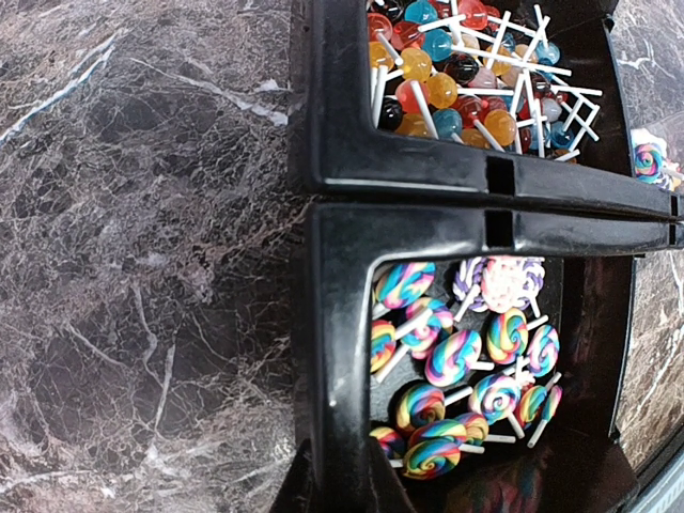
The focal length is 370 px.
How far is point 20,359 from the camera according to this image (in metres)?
0.141

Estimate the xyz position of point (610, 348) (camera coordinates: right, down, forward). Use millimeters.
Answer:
(137, 45, 141)

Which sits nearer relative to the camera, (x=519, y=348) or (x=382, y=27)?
(x=382, y=27)

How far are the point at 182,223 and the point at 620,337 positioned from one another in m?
0.215

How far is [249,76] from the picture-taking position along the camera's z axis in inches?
6.43

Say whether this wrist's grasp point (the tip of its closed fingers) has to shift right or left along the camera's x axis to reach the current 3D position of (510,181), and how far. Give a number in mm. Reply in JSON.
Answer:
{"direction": "right", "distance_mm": 31}

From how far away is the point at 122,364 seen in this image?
151mm

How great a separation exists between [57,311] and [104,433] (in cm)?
6.6

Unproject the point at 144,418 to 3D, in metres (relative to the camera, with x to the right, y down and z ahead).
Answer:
(-0.092, 0.078, 0.152)

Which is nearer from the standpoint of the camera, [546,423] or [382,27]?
[382,27]

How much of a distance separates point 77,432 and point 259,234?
0.474ft

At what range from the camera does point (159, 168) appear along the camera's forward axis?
156 millimetres

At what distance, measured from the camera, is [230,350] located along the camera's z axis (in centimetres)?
16.0

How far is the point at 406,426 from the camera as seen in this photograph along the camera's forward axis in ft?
0.448

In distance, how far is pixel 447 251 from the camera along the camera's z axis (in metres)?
0.060

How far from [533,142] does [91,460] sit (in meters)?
0.273

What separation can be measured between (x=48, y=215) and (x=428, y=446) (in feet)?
0.675

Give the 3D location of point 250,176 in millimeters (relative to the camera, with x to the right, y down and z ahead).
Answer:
(-38, -37, 163)

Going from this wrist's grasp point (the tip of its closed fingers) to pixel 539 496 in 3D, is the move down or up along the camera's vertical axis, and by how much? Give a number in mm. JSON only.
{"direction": "down", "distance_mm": 44}

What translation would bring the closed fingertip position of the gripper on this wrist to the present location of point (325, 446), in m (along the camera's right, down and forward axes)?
(-0.004, -0.022, -0.035)

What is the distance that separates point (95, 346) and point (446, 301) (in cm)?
16.5

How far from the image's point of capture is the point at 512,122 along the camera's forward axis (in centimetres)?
12.9

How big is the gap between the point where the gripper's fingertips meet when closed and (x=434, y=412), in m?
0.063

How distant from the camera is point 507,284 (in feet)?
0.487
